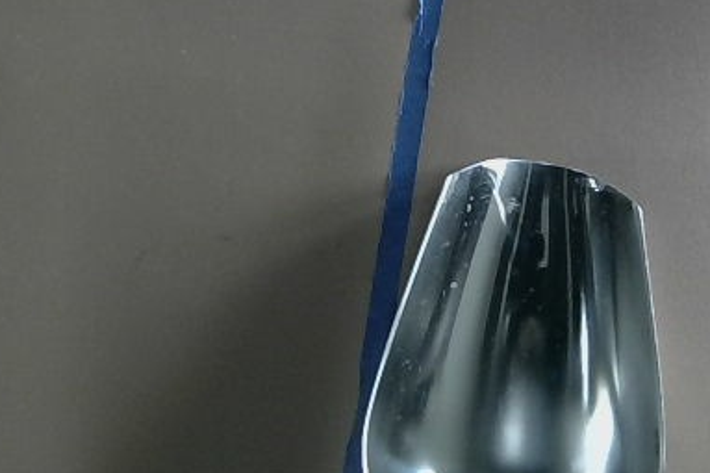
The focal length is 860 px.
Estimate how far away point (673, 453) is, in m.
0.32
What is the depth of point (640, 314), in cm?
30.6
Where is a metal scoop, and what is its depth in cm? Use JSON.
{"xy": [514, 442], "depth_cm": 29.1}
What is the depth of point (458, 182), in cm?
31.5
